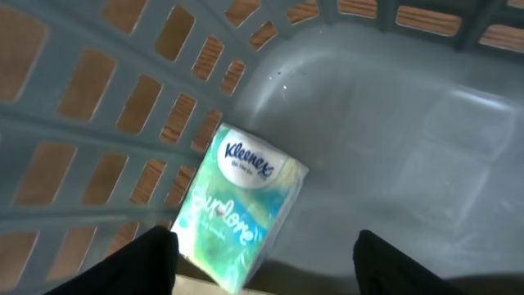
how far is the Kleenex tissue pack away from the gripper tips about 4.2 centimetres
